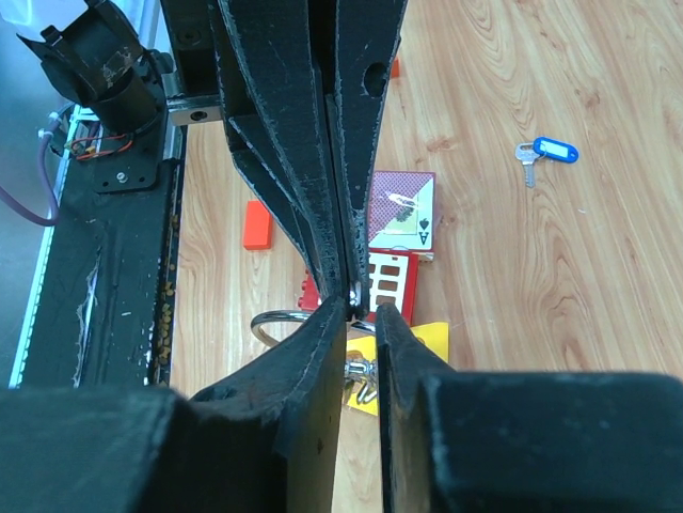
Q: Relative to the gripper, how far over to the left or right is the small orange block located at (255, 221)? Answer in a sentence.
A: The left/right displacement of the small orange block located at (255, 221) relative to the tool tip is 118 millimeters to the left.
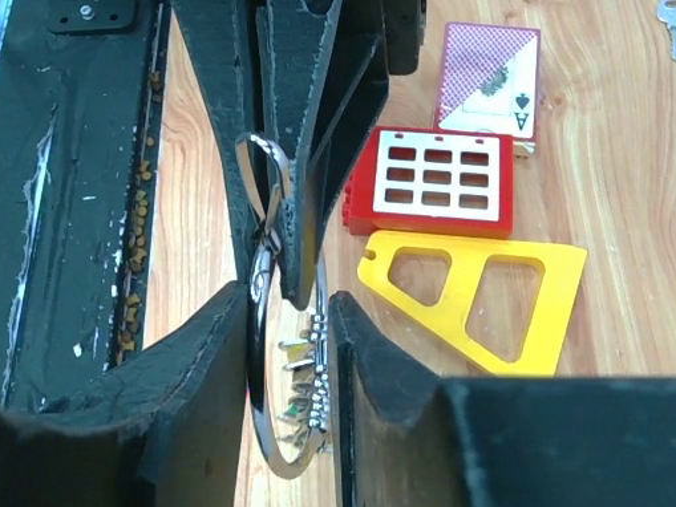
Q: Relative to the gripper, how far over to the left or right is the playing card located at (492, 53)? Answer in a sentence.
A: The left/right displacement of the playing card located at (492, 53) relative to the tool tip is 127 millimeters to the right.
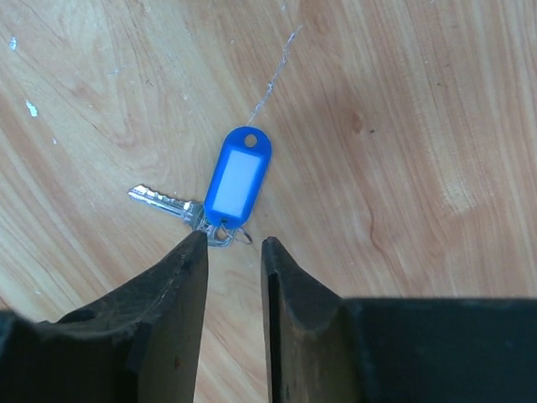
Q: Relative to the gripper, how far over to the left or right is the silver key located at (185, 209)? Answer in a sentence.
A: The left/right displacement of the silver key located at (185, 209) relative to the tool tip is 24 millimeters to the left.
